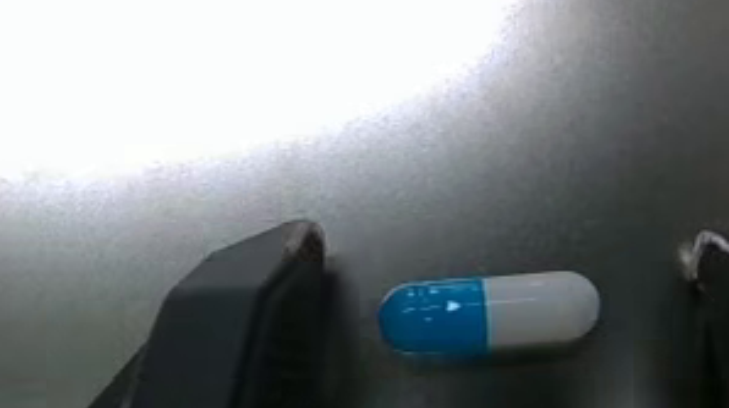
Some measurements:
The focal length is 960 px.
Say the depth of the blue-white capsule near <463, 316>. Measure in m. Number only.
0.100

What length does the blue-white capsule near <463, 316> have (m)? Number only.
0.023

